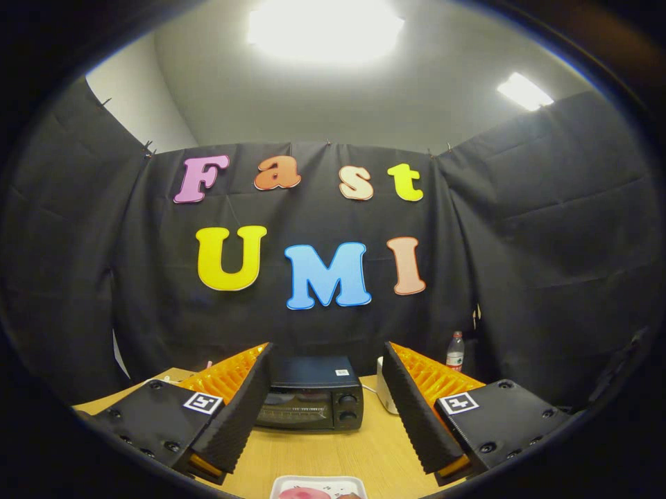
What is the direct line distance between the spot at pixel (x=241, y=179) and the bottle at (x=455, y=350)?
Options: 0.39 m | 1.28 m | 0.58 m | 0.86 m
1.28 m
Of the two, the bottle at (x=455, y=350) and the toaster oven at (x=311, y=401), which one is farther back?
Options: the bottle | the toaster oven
the bottle
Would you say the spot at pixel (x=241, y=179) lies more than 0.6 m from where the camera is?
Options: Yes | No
Yes
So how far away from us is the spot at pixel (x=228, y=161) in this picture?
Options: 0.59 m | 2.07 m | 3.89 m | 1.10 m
1.10 m
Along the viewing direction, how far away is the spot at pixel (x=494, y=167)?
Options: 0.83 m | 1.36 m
0.83 m
